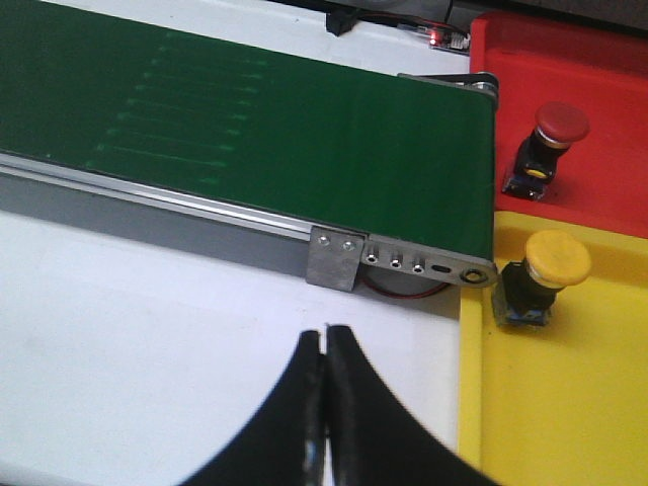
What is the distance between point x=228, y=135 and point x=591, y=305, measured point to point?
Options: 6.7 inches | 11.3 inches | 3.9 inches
11.3 inches

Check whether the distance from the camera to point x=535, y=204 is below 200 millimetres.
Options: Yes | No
No

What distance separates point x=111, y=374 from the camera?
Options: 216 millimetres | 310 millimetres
310 millimetres

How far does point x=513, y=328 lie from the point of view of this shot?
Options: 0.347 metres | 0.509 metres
0.347 metres

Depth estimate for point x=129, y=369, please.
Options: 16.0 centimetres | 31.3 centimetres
31.3 centimetres

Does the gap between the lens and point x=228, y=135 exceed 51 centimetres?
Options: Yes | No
No

